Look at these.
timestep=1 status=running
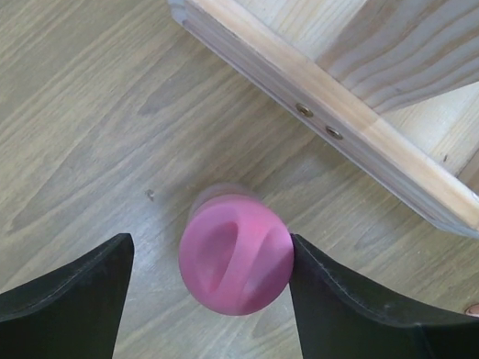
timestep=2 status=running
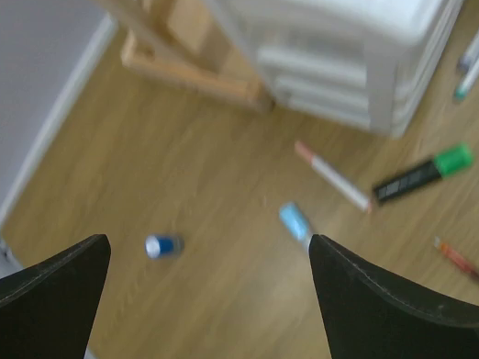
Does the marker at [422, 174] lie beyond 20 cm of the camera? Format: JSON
{"result": true}
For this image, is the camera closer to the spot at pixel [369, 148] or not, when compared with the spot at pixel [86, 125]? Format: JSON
{"result": true}
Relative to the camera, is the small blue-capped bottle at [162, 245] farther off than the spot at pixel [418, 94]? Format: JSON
{"result": true}
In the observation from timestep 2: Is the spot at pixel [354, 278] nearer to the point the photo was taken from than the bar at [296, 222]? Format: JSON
{"result": true}
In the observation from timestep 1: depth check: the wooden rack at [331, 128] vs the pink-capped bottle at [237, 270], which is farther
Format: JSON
{"result": "wooden rack"}
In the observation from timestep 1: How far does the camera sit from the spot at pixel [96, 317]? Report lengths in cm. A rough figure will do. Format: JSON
{"result_cm": 10}
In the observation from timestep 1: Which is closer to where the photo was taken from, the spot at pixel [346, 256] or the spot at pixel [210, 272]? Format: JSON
{"result": "spot at pixel [210, 272]"}
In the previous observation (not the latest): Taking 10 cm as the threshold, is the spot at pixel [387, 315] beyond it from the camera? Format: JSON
{"result": false}
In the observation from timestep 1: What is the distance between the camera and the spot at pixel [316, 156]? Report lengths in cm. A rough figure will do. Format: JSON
{"result_cm": 25}
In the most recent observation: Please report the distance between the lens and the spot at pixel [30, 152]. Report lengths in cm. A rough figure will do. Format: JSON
{"result_cm": 66}
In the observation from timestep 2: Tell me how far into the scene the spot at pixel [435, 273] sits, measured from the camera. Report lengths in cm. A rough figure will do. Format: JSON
{"result_cm": 40}
